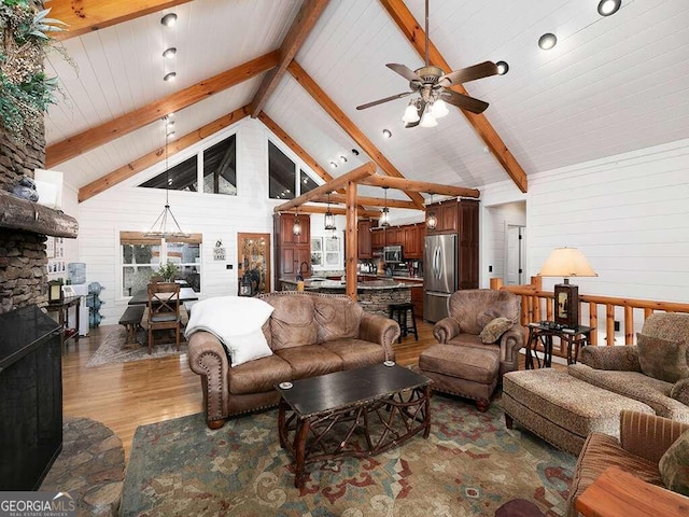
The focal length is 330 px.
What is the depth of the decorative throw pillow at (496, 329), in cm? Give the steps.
Endpoints: (482, 343), (508, 318)
Real size ≈ 37.0 cm
Apparent size = √((508 - 482)² + (343 - 318)²) = 36 px
Distance from the camera = focal length · real size / apparent size = 330 · 37.0 / 36 = 339.2 cm
